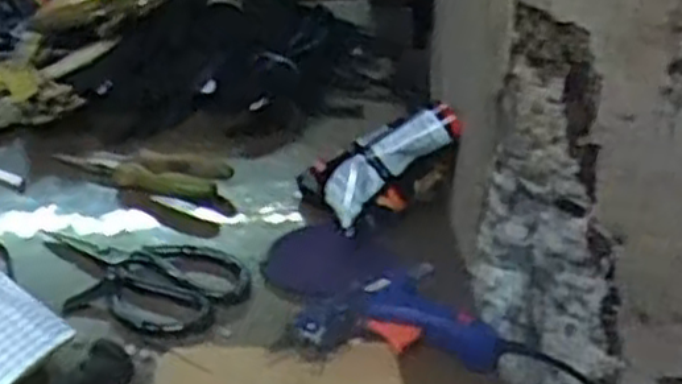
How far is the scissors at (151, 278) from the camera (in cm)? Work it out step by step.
Opposite edges: (52, 252), (249, 271)
Actual size across the view ≈ 14.7 cm
Apparent size = √((249 - 52)² + (271 - 252)²) = 198 px
Focal length ≈ 940 px
Distance = focal length · actual size / apparent size = 940 · 14.7 / 198 = 69.8 cm
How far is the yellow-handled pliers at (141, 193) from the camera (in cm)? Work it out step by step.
Opposite edges: (53, 157), (218, 190)
Actual size across the view ≈ 14.9 cm
Apparent size = √((218 - 53)² + (190 - 157)²) = 168 px
Distance = focal length · actual size / apparent size = 940 · 14.9 / 168 = 83.4 cm
